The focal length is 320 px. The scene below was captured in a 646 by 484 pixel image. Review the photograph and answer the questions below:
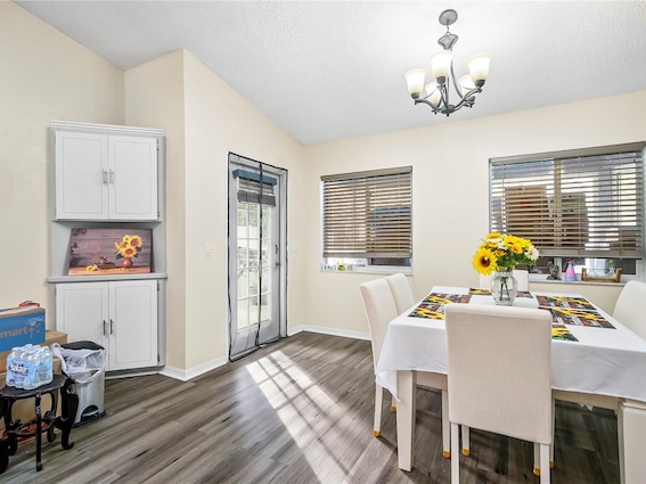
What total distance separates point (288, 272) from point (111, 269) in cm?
195

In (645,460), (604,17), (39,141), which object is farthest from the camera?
(39,141)

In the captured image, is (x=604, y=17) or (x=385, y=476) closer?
(x=385, y=476)

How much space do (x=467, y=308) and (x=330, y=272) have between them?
9.71 feet

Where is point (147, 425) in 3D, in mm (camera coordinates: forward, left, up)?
(2159, 1167, -1224)

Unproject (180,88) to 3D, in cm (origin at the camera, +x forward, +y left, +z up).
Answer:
(289, 127, 138)

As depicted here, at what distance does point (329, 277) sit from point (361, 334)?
85 cm

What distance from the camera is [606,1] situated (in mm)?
2028

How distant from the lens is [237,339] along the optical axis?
11.5ft

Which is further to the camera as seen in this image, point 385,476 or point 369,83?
point 369,83

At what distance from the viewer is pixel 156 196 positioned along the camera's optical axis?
2970 millimetres

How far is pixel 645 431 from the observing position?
130 centimetres

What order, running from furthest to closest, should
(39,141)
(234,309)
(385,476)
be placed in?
1. (234,309)
2. (39,141)
3. (385,476)

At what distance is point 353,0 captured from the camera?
2.22 meters

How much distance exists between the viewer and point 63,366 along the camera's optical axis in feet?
7.00

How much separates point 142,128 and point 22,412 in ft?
7.70

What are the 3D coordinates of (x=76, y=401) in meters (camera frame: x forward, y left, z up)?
(1.96, 1.48, -0.96)

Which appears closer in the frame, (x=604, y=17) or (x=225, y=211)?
(x=604, y=17)

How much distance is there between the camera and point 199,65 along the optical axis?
9.94 feet

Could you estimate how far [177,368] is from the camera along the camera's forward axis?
9.59ft

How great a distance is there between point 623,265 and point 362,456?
9.96 ft

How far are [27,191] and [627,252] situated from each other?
5188 mm

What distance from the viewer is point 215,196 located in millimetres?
3200
